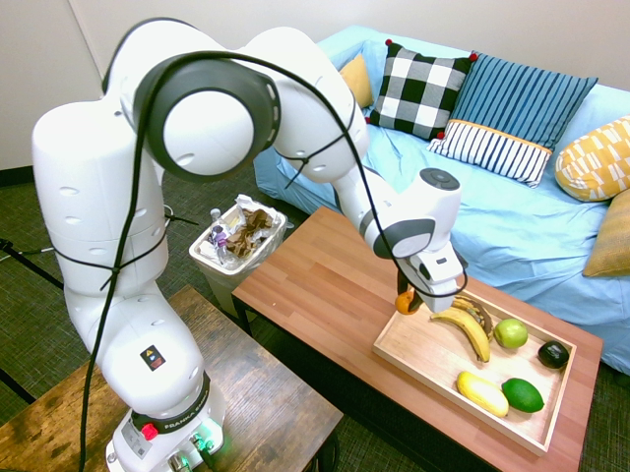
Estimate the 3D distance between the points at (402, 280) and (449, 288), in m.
0.160
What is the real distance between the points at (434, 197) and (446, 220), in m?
0.058
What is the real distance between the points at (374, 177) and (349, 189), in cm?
6.0
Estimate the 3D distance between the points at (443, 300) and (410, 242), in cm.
17.0
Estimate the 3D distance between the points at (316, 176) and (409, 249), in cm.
25.0
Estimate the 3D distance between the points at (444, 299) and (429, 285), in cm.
3.8
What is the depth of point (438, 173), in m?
0.679
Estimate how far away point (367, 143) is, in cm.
47.8
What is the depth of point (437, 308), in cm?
75.8
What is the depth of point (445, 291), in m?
0.737
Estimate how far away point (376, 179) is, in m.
0.718
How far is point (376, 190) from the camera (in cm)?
69.5
